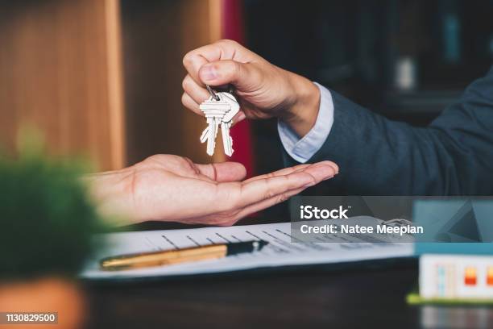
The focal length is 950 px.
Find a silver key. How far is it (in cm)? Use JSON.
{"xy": [228, 122], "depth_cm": 84.9}
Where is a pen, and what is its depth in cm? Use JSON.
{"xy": [179, 255], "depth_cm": 70.5}
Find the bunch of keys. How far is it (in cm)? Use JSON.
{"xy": [218, 118], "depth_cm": 84.7}
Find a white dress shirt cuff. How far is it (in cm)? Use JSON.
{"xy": [313, 135], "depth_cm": 100.2}
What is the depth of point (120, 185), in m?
0.874
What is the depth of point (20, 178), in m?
0.584
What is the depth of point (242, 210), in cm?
85.1
